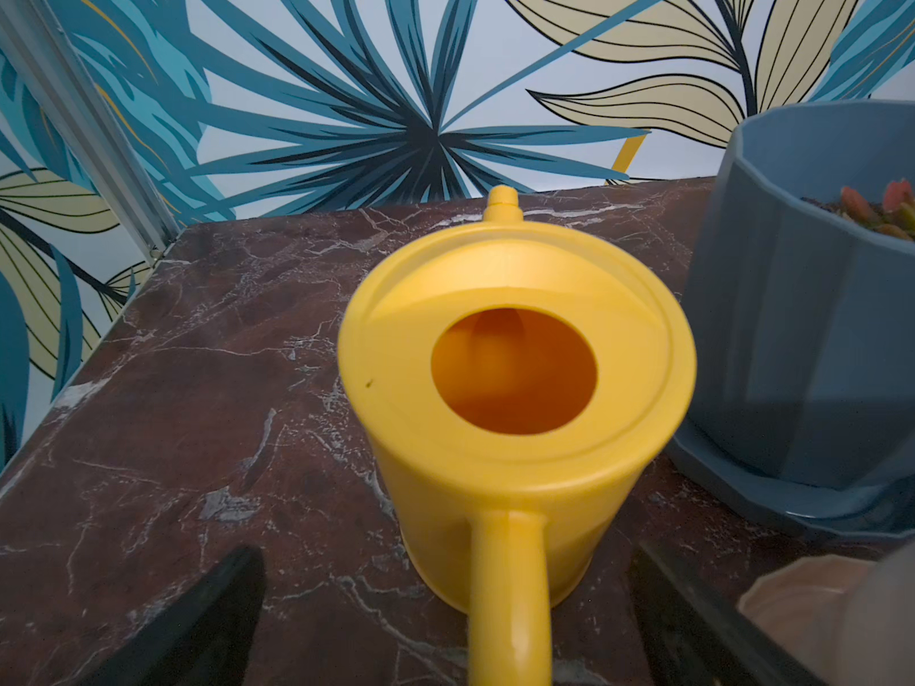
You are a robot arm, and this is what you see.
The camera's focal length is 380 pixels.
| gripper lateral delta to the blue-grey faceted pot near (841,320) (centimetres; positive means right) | +12.3 |
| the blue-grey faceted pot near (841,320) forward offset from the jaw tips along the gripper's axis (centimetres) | 4.7 |
